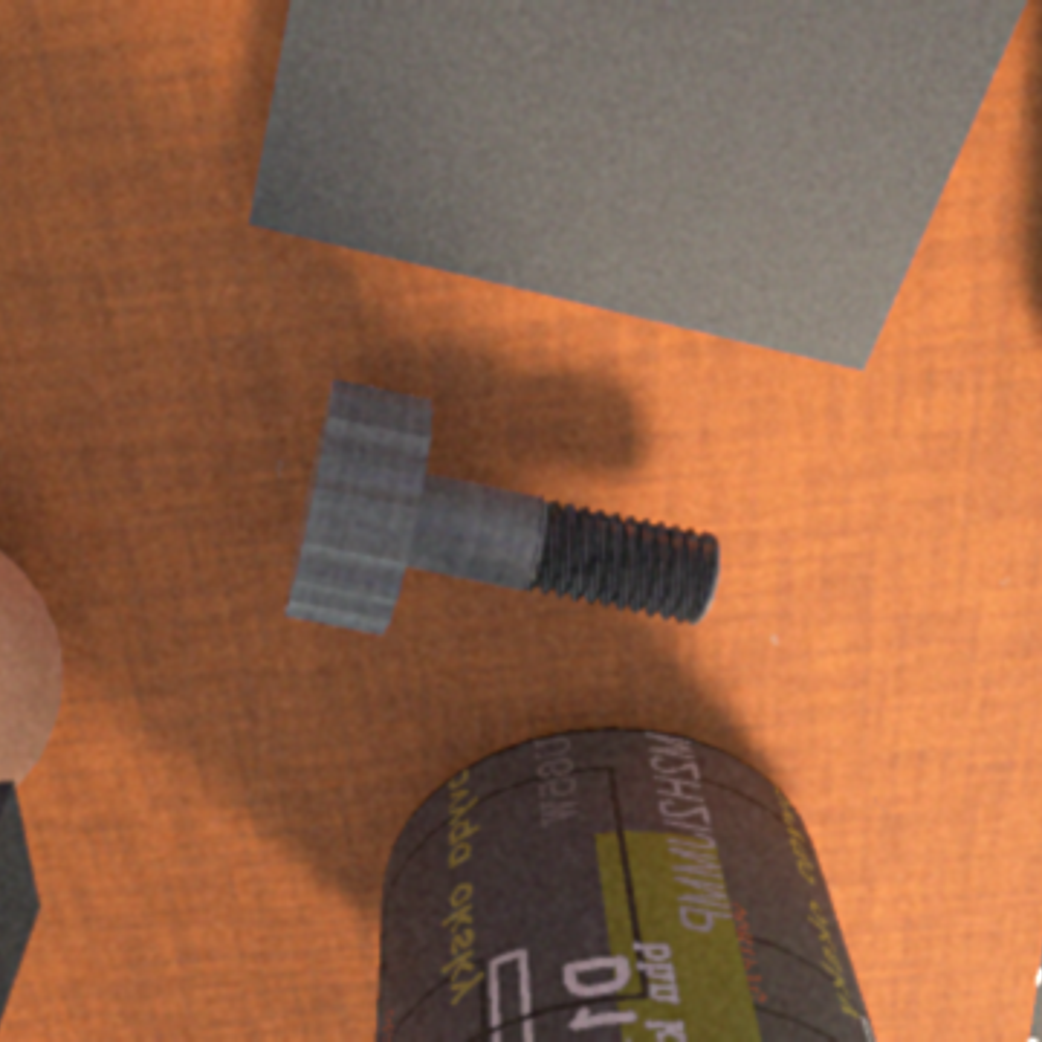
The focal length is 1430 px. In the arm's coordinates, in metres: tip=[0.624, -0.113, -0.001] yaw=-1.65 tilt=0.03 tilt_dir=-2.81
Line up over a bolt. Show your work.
Bolt: at (464, 531)
Going straight down, the gripper lands at: (534, 425)
Error right in the image ≈ -0.009 m
Error up in the image ≈ -0.004 m
Image right, in the arm's axes = (cos(yaw), sin(yaw)) = (cos(-1.65), sin(-1.65)) = (-0.079, -0.997)
Image up, in the arm's axes = (-sin(yaw), cos(yaw)) = (0.997, -0.079)
Move = error right × image right + error up × image up = -0.009 × (-0.079, -0.997) + (-0.004) × (0.997, -0.079) = (-0.003, 0.009) m
Target = tip + move = (0.624, -0.113) + (-0.003, 0.009) = (0.621, -0.104) m
Length of the move = √((-0.003)² + 0.009²) = 0.009 m
Lined up already (within 0.02 m)? 0.009 < 0.02, so yes
